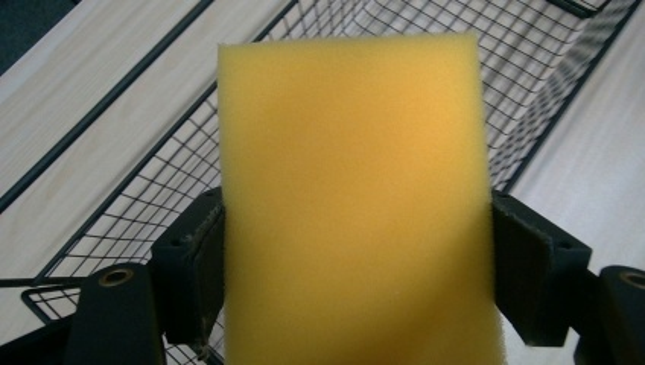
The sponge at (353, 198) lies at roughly 3.1 inches from the camera.
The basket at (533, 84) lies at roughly 9.5 inches from the camera.
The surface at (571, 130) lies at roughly 9.1 inches from the camera.
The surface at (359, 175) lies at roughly 3.1 inches from the camera.
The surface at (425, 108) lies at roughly 3.1 inches from the camera.
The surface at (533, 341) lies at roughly 2.8 inches from the camera.
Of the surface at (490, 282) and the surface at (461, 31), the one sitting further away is the surface at (461, 31).
